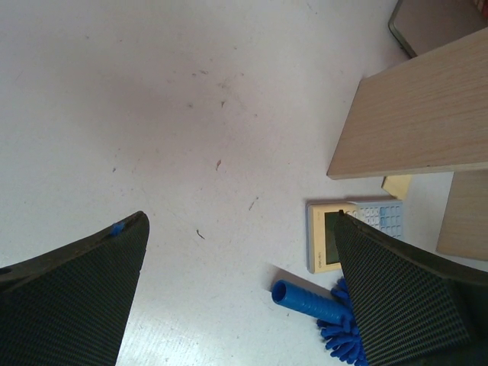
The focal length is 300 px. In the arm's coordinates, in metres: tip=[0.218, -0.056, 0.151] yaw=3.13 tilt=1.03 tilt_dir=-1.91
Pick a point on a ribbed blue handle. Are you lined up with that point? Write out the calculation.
Ribbed blue handle: at (287, 295)
Where the gripper would land if lowered vertically: (167, 211)
Gap right in the picture ≈ 0.113 m
Gap up in the picture ≈ -0.083 m
Picture right, in the arm's axes = (cos(yaw), sin(yaw)) = (cos(3.13), sin(3.13)) = (-1.000, 0.012)
Picture up, in the arm's axes = (-sin(yaw), cos(yaw)) = (-0.012, -1.000)
Move = gap right · picture right + gap up · picture up = 0.113 · (-1.000, 0.012) + (-0.083) · (-0.012, -1.000) = (-0.112, 0.084) m
Goal = tip + move = (0.218, -0.056) + (-0.112, 0.084) = (0.106, 0.028) m
Distance to move = √((-0.112)² + 0.084²) = 0.140 m
Lined up (within 0.02 m)? 0.140 ≥ 0.02, so no
